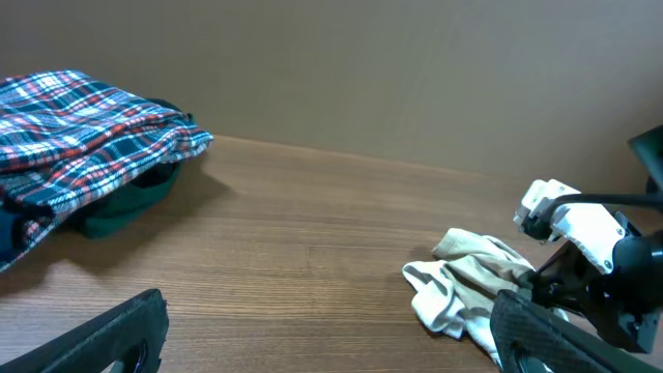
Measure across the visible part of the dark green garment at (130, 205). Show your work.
Real span ≈ 3.6 cm
Endpoints: (120, 188), (137, 217)
Span in the image = √((137 − 120)² + (217 − 188)²) = 34 px
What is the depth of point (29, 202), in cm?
27.0
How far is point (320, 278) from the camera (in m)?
0.35
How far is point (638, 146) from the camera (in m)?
0.23
